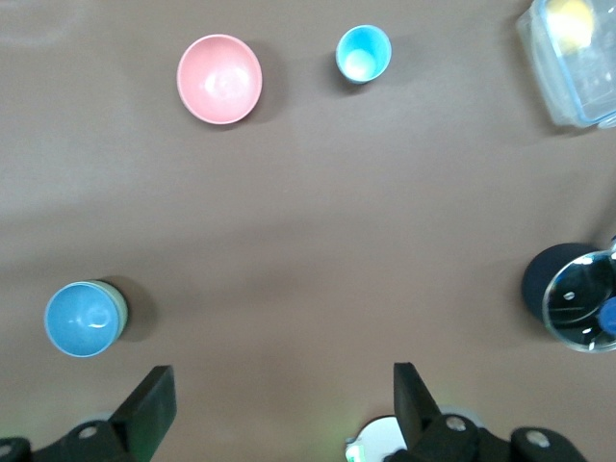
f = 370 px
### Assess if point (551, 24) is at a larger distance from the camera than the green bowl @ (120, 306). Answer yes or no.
no

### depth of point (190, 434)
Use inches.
31.2 in

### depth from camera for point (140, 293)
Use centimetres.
73.5 cm

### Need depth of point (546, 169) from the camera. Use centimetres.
63.0 cm

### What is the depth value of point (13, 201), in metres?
0.716 m

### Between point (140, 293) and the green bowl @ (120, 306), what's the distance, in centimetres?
4.4 cm

